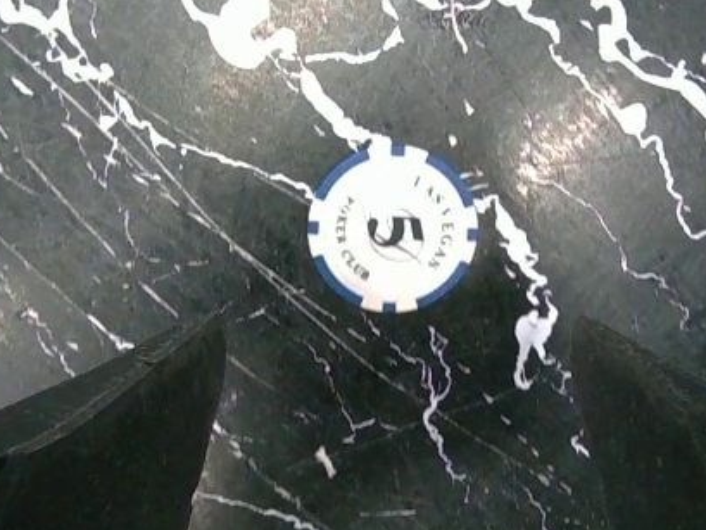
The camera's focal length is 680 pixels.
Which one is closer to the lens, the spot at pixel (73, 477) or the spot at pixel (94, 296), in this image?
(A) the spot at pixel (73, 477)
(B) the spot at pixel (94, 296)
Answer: A
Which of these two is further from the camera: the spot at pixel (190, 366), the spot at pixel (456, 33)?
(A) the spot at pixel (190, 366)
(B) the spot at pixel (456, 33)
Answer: B
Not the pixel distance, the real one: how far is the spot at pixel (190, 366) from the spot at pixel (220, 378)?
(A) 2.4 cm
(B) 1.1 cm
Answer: A
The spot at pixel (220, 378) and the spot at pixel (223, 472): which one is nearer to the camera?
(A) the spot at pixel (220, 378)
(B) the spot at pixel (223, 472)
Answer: A
